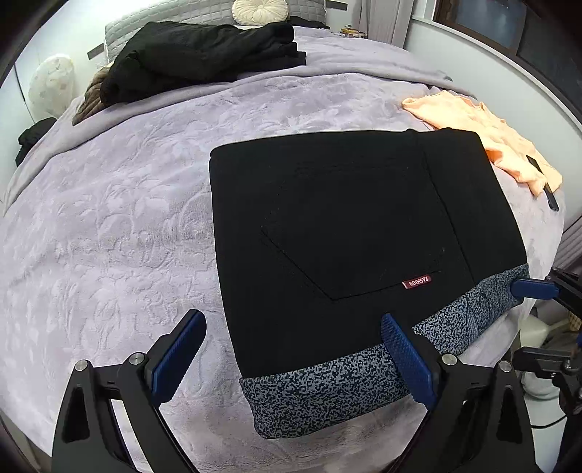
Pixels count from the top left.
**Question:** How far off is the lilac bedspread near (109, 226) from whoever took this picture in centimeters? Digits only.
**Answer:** 18.3

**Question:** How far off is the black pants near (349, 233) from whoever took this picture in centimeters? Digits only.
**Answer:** 13.6

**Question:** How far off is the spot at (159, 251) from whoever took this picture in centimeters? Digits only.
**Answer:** 17.9

